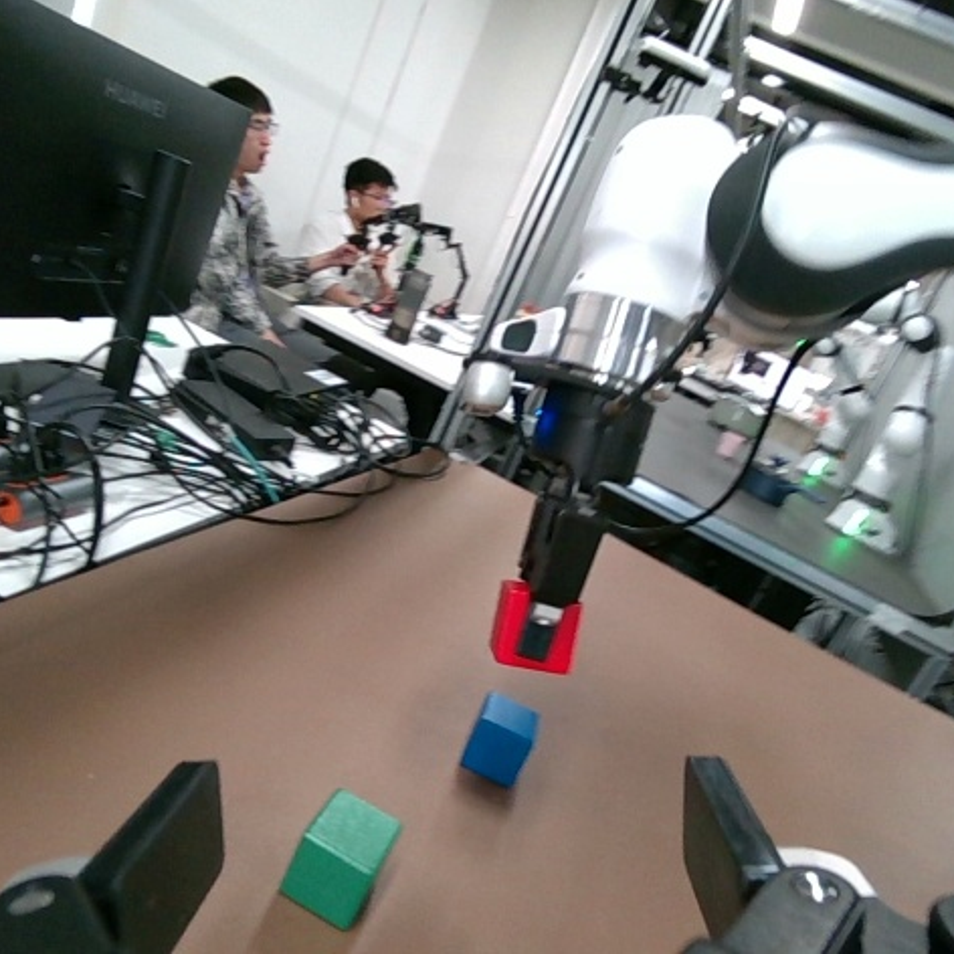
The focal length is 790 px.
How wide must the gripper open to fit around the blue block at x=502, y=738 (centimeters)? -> It's about 4.8 centimeters across.
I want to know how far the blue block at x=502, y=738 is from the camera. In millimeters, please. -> Around 626 millimeters.
